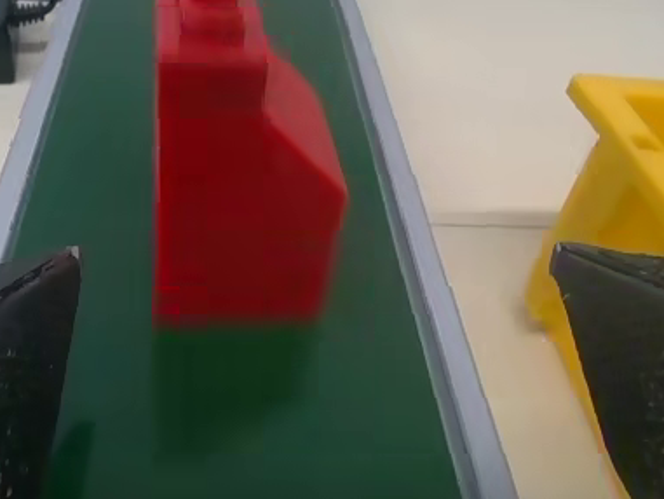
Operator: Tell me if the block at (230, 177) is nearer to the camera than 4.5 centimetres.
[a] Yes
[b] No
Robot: b
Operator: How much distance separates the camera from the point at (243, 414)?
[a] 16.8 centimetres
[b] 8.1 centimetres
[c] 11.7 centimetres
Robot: c
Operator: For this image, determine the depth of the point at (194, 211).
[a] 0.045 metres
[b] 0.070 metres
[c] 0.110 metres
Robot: c
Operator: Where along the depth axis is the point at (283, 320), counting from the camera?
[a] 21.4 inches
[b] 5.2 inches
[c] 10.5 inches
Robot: b
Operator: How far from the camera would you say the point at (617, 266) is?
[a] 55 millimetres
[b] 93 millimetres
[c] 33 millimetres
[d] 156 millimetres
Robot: b
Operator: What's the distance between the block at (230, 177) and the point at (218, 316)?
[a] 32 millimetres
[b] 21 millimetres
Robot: a
